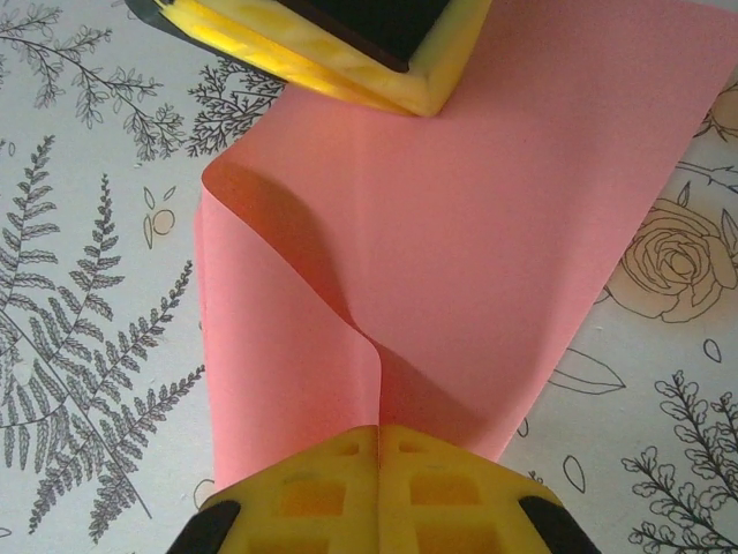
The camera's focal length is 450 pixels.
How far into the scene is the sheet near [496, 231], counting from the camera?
The camera is 10.1 centimeters from the sheet near [496, 231].
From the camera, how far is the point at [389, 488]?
6.6 centimeters from the camera.
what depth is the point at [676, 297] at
9.3 centimeters, roughly.
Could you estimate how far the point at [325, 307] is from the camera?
Depth: 10.7 centimeters.
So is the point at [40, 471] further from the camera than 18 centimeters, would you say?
No
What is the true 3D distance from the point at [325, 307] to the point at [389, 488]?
roughly 4.9 centimeters
